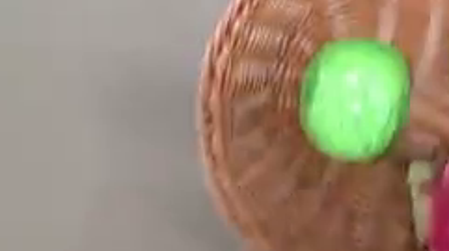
Q1. Quick one: is the green apple at (354, 97) under 3.2 cm wide?
1) Yes
2) No
A1. 2

Q2. Tell me the distance from the camera to the round wicker basket at (282, 212).
1) 6.4 cm
2) 12.4 cm
3) 46.2 cm
4) 23.9 cm
A2. 3

Q3. Range to the green apple at (354, 97)?
1) 321.9 cm
2) 162.2 cm
3) 41.2 cm
4) 81.7 cm
A3. 3

